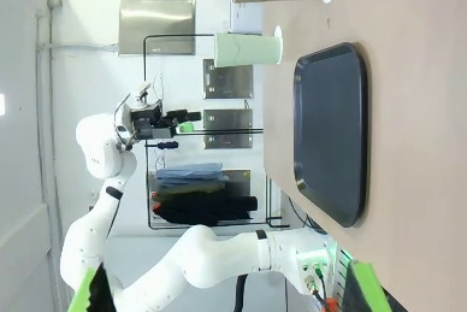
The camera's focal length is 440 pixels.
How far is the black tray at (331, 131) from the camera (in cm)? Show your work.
Actual size ~ 26.5 cm
Edge pixels: (331, 47), (331, 217)
Size in pixels = 217 - 47 = 170 px
Depth = focal length * actual size / size in pixels = 440 * 26.5 / 170 = 68.6 cm
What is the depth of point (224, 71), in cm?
442.0
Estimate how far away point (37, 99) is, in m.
3.963
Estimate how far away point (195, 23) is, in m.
4.376
